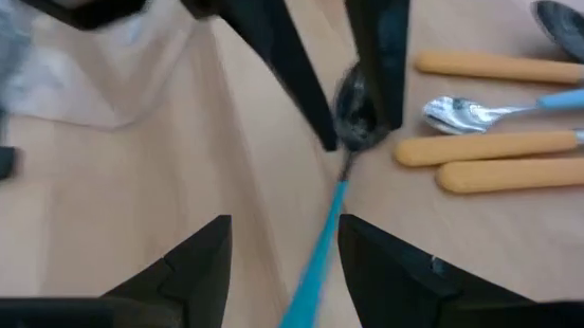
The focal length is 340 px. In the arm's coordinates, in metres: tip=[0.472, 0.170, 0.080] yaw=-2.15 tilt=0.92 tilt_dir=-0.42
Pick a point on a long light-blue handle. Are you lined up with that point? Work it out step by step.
Long light-blue handle: at (318, 262)
Where the gripper would land if lowered vertically: (301, 283)
Error right in the image ~ 0.010 m
Error up in the image ~ 0.010 m
Image right, in the arm's axes = (cos(yaw), sin(yaw)) = (cos(-2.15), sin(-2.15)) = (-0.547, -0.837)
Image up, in the arm's axes = (-sin(yaw), cos(yaw)) = (0.837, -0.547)
Move = error right * image right + error up * image up = 0.010 * (-0.547, -0.837) + 0.010 * (0.837, -0.547) = (0.003, -0.014) m
Goal = tip + move = (0.472, 0.170) + (0.003, -0.014) = (0.475, 0.156) m
Length of the move = sqrt(0.003**2 + (-0.014)**2) = 0.014 m
Lined up (within 0.02 m)? 0.014 < 0.02, so yes
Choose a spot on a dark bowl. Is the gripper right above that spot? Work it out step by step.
Dark bowl: at (356, 114)
Where the gripper would land if lowered vertically: (301, 283)
Error right in the image ~ 0.041 m
Error up in the image ~ 0.098 m
Image right, in the arm's axes = (cos(yaw), sin(yaw)) = (cos(-2.15), sin(-2.15)) = (-0.547, -0.837)
Image up, in the arm's axes = (-sin(yaw), cos(yaw)) = (0.837, -0.547)
Move = error right * image right + error up * image up = 0.041 * (-0.547, -0.837) + 0.098 * (0.837, -0.547) = (0.060, -0.088) m
Goal = tip + move = (0.472, 0.170) + (0.060, -0.088) = (0.532, 0.082) m
Length of the move = sqrt(0.060**2 + (-0.088)**2) = 0.107 m
Lined up (within 0.02 m)? 0.107 >= 0.02, so no
